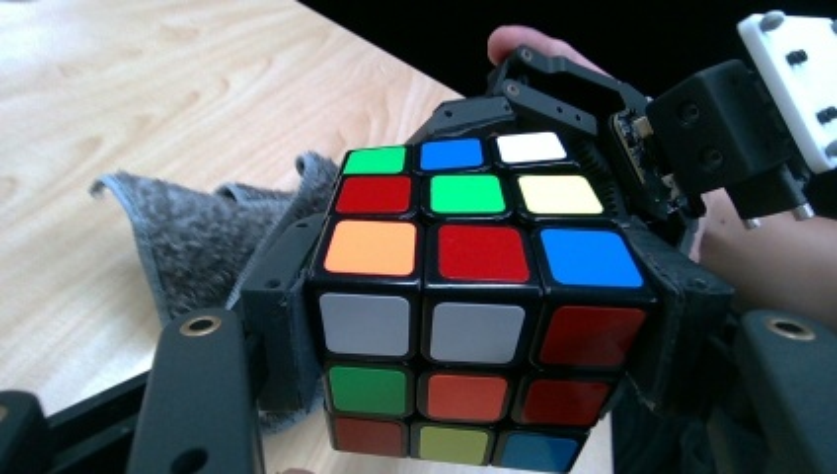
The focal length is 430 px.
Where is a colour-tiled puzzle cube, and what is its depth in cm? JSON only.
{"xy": [480, 293], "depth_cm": 6.7}
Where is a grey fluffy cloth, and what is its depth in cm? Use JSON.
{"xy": [202, 232], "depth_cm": 17.7}
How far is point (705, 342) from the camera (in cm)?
6.6
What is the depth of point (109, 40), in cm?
31.5
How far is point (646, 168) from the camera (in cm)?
17.4
